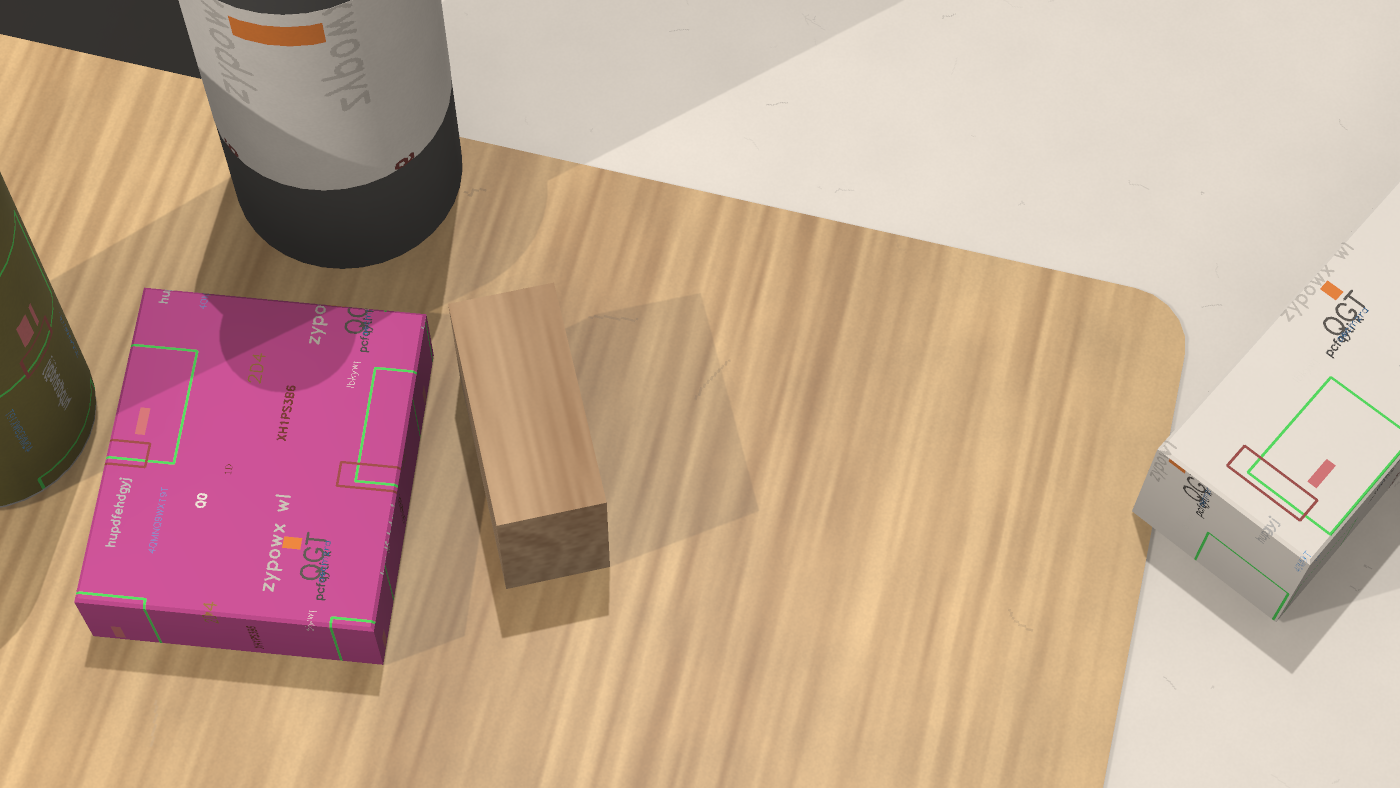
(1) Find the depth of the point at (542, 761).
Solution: 23.9 in
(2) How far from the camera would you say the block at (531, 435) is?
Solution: 23.6 in
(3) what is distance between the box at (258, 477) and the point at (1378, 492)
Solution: 10.6 in
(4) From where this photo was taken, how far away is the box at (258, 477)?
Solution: 24.1 in
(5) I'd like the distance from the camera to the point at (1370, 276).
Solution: 24.5 in
